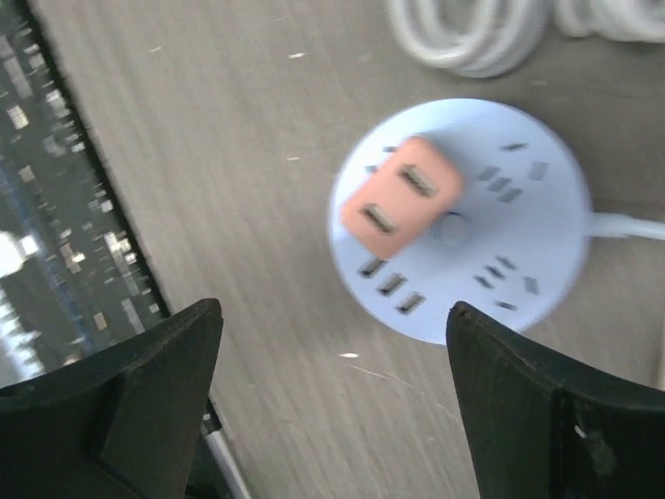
Input: Which one is more in the foreground, the round blue socket near (517,239) or the pink plug near (401,198)? Reply in plain English.
Output: Weighing the round blue socket near (517,239) against the pink plug near (401,198) for camera distance, the nearer is the pink plug.
Input: If you measured from the camera, how much farther would point (229,280) be than point (574,230), in cm? Reply in plain English.
Output: The distance from the camera to point (229,280) exceeds that to point (574,230) by 7.9 cm.
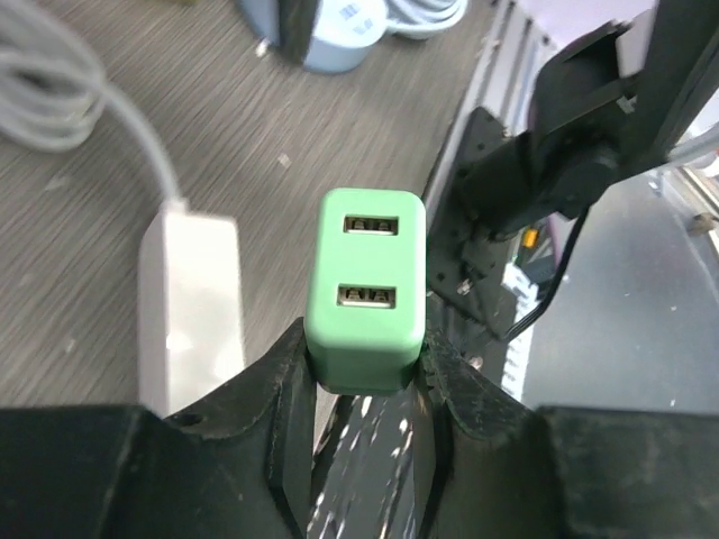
Input: Which one is more in the foreground, point (94,172) or the flat white plastic power strip near (190,305)? Reply in plain English.
Output: Weighing point (94,172) against the flat white plastic power strip near (190,305) for camera distance, the nearer is the flat white plastic power strip near (190,305).
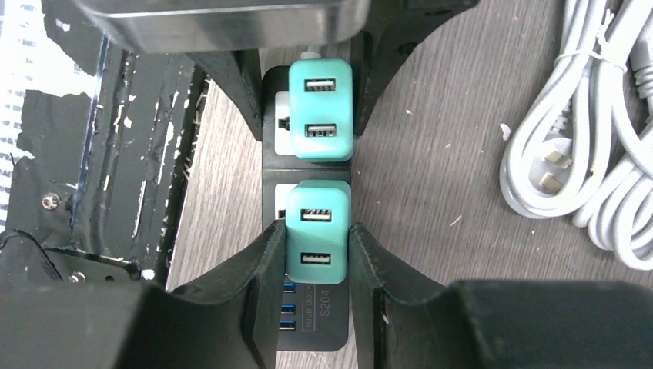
Input: Which one is more in the foreground, the socket near (323,327) or the teal plug near (321,111)? Reply in plain English.
Output: Weighing the socket near (323,327) against the teal plug near (321,111) for camera distance, the nearer is the teal plug.
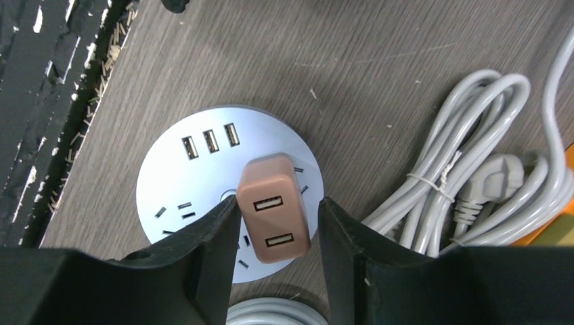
Input: Which one is more in the foreground, point (378,195) or the brown plug near (274,206)? Reply in plain English.
Output: Weighing point (378,195) against the brown plug near (274,206) for camera distance, the nearer is the brown plug near (274,206).
